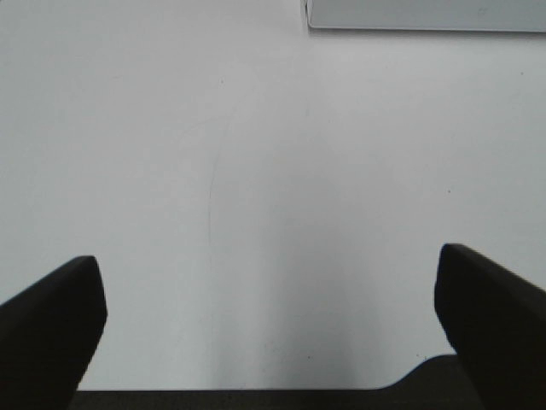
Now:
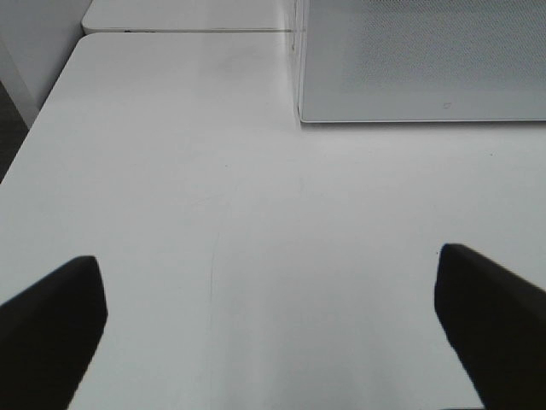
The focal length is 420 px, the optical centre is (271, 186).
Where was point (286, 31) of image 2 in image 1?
out of view
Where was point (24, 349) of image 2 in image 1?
on the gripper
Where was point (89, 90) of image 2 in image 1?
out of view
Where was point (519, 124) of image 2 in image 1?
out of view
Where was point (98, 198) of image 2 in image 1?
[81, 119]
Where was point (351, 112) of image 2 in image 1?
[369, 17]
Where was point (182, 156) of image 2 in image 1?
[172, 68]
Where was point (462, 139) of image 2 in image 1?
[492, 52]
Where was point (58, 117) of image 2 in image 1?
[24, 14]
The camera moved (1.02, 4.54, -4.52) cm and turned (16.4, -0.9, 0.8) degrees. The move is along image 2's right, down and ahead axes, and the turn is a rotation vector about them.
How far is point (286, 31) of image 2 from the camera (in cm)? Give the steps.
Match in image 1: out of view, so can't triangulate
Estimated depth ≈ 71.5 cm
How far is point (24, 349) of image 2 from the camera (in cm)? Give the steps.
Match in image 1: it moves with the camera, so can't triangulate
Estimated depth ≈ 8.5 cm
